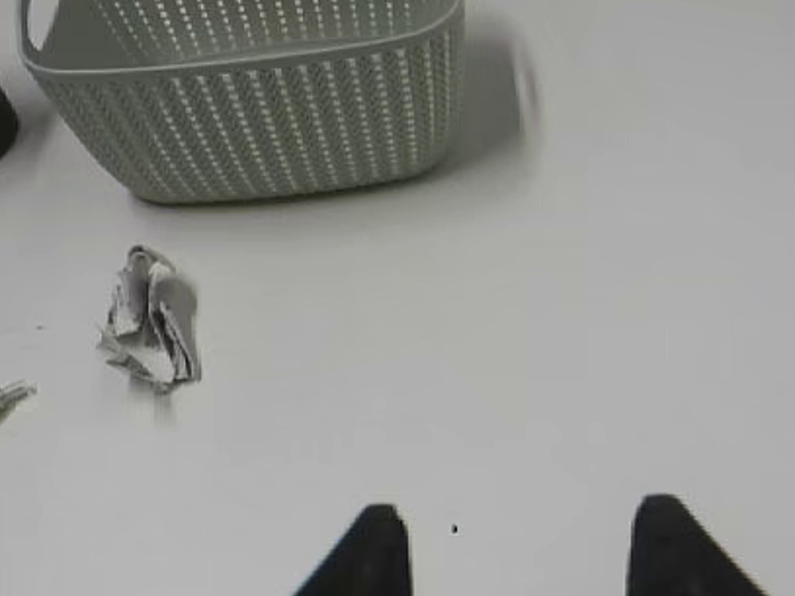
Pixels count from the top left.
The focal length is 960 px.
Q: Sharing only one half of the picture, left or right, which half would mostly show the paper @ x=149, y=333?
A: Left.
Q: To set a sponge in the opposite half of the image from the part of the basket @ x=219, y=71, should the robot put it in the left or right half?
A: Right.
